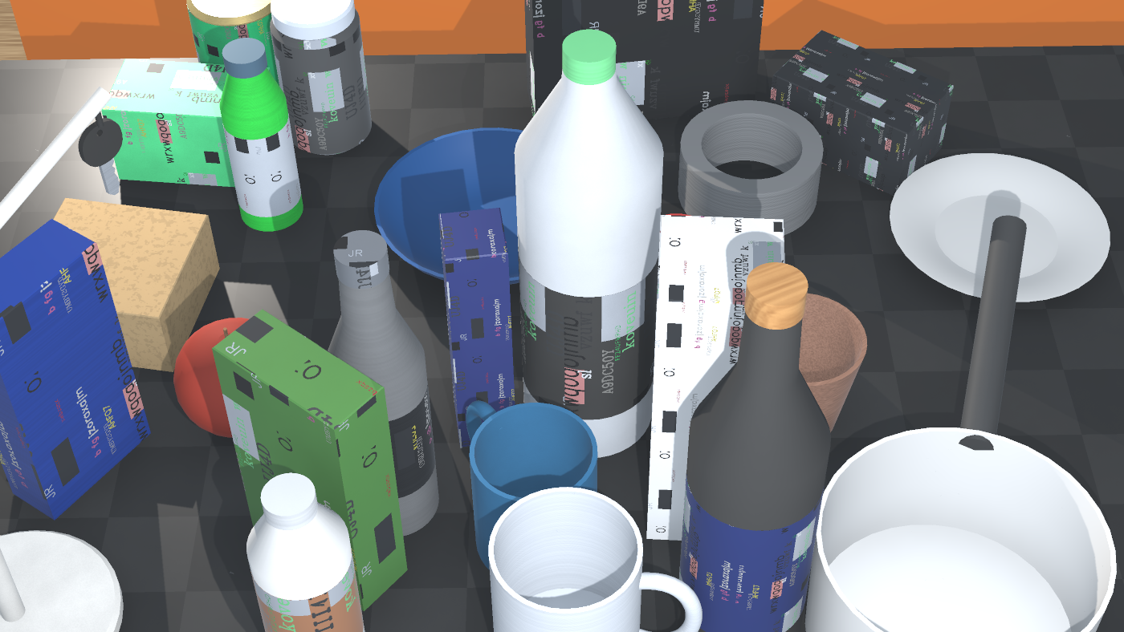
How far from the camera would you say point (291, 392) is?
3.165 ft

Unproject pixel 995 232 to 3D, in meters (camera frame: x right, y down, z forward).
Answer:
(0.284, -0.054, 1.132)

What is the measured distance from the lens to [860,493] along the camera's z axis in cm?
106.6

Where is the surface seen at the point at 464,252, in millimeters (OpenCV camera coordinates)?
(-59, -38, 1039)

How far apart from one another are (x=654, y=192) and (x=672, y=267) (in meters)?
0.07

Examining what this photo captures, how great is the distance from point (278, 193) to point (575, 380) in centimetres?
31.8

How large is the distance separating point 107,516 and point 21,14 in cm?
75.5

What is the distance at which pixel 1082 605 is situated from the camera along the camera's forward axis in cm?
103.4

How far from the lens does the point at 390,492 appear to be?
3.380 ft

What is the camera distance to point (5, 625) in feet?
3.46

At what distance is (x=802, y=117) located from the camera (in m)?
1.32

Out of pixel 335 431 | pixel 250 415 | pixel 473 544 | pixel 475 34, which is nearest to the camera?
pixel 335 431

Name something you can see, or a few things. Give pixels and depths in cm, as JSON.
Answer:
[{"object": "box", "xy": [62, 371], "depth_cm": 106.8}]

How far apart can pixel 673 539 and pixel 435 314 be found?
0.852ft

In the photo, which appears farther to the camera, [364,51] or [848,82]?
[364,51]

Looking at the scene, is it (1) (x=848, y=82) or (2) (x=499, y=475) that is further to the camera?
(1) (x=848, y=82)

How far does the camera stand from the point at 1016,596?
1.07 meters

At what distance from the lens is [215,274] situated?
1277 mm
